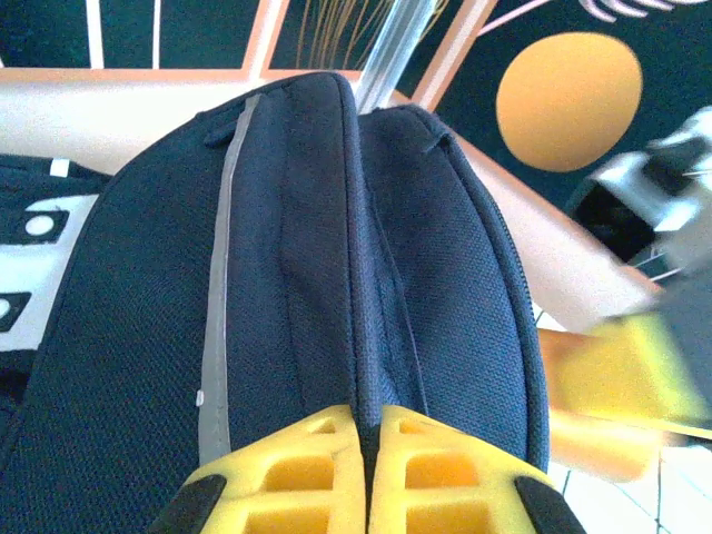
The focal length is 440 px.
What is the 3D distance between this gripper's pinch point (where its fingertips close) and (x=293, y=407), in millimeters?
24

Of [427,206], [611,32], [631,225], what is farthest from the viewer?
[611,32]

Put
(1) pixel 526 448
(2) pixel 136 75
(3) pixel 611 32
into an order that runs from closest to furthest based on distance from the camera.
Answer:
1. (1) pixel 526 448
2. (2) pixel 136 75
3. (3) pixel 611 32

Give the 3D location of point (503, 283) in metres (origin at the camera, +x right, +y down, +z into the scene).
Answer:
(0.040, 0.004, 0.117)

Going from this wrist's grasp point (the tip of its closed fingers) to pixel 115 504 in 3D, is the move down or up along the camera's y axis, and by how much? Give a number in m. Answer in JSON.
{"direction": "down", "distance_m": 0.037}

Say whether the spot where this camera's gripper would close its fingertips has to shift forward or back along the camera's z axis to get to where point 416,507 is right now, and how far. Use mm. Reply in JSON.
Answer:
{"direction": "back", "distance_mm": 36}

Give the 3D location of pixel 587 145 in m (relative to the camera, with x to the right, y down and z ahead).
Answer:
(0.317, -0.168, 0.591)

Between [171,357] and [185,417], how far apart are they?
22 millimetres

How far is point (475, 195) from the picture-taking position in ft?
0.426

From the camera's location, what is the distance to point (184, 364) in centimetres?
14.4

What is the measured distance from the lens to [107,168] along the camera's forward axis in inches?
17.53

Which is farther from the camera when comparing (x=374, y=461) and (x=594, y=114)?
(x=594, y=114)

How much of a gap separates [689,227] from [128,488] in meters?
0.237

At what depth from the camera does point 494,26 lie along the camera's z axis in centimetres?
60.5

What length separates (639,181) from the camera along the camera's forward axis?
0.637 ft

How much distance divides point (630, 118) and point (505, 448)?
1.969 feet

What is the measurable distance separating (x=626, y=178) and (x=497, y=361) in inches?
5.45

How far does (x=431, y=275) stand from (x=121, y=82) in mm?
398

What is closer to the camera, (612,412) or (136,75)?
(612,412)

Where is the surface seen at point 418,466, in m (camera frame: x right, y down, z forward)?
(0.011, 0.032, 0.072)

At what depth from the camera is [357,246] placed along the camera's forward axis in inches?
4.35

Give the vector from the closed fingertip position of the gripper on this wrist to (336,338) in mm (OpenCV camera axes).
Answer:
(-6, -18, 12)

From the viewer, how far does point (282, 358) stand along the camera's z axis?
0.393ft

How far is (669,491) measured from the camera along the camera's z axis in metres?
0.483

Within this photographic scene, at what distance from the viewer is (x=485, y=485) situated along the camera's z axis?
0.062 meters

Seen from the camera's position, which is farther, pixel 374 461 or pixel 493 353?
pixel 493 353

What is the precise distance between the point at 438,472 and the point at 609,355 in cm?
9.9
